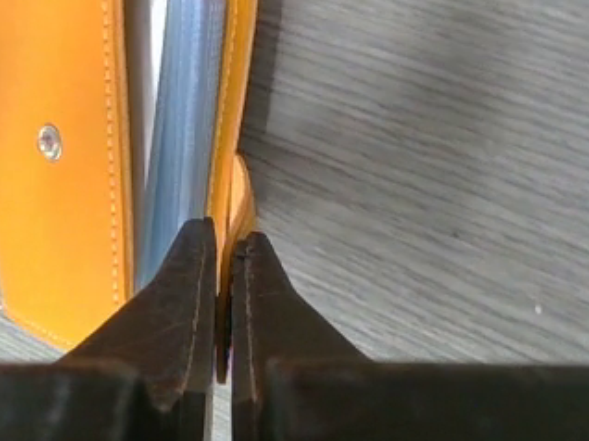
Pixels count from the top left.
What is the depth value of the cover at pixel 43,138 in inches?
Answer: 6.6
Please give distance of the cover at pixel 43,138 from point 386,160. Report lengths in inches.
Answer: 3.3
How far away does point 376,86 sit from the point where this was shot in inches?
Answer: 6.8
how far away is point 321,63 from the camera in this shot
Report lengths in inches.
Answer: 6.9
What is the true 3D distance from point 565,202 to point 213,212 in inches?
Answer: 3.2
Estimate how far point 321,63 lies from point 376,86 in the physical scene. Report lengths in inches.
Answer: 0.6
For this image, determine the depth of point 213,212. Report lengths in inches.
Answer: 6.9
